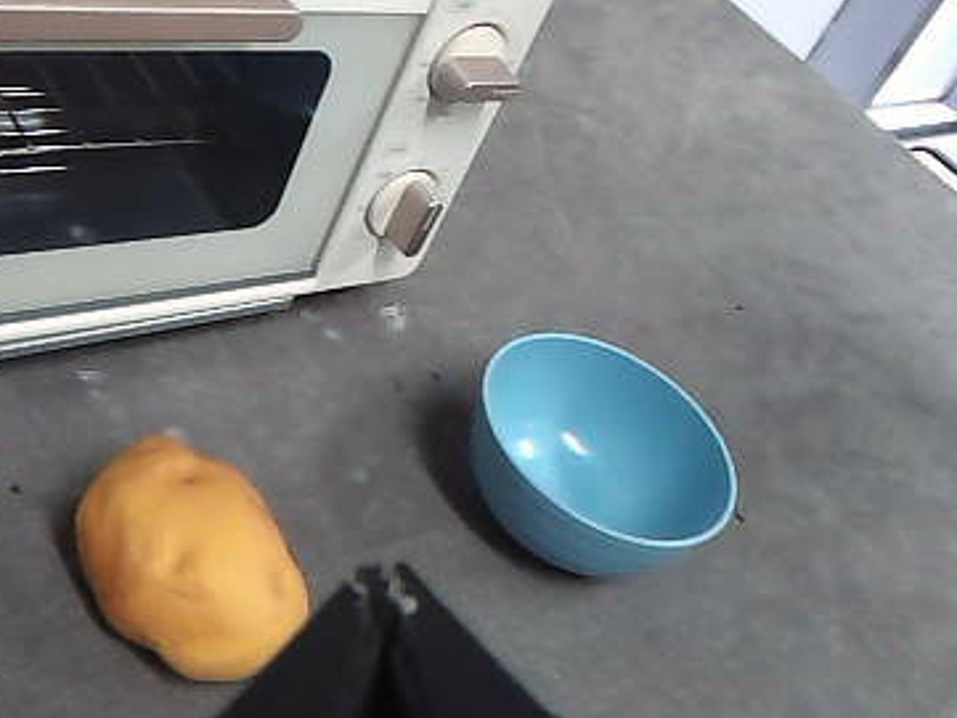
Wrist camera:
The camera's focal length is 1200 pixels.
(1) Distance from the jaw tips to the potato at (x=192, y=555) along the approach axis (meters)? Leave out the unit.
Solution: 0.244
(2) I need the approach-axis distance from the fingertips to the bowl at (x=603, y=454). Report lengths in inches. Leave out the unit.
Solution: 15.9
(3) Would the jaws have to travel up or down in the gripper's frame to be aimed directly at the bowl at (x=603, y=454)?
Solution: down
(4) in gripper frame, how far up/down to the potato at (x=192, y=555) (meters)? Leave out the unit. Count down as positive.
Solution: 0.127
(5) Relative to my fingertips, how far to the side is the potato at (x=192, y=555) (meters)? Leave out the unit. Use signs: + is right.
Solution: -0.064
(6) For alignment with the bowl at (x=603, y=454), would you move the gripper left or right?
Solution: right
